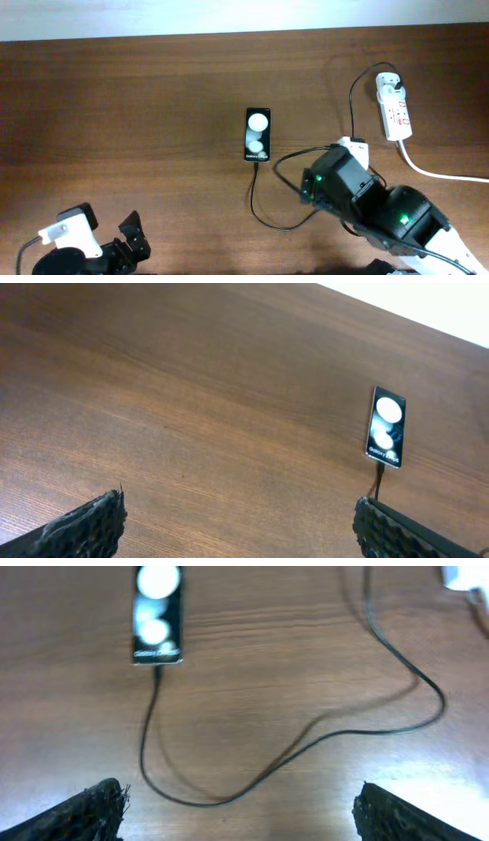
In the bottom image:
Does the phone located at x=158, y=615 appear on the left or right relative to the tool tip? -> left
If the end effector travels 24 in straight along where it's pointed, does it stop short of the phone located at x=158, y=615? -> no
